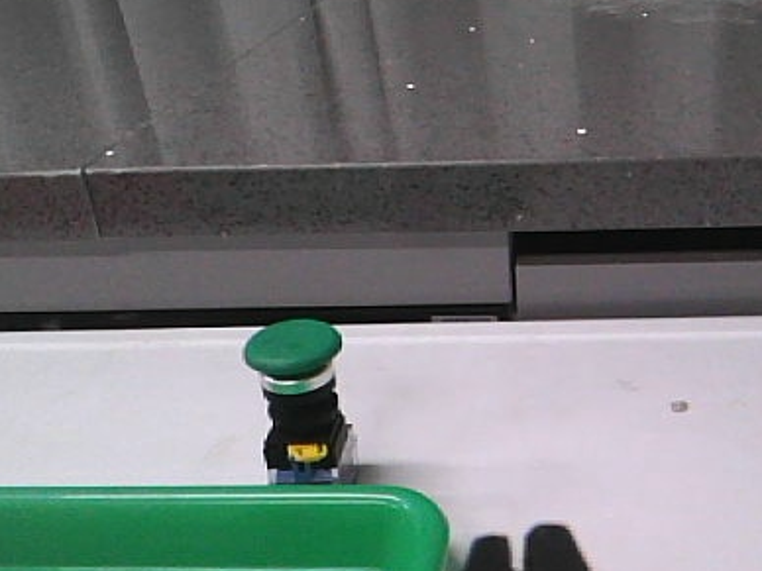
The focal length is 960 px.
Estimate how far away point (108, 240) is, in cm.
53.6
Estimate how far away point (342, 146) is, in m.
0.54
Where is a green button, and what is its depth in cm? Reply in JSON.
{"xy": [289, 348], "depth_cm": 37.7}
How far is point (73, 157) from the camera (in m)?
0.53
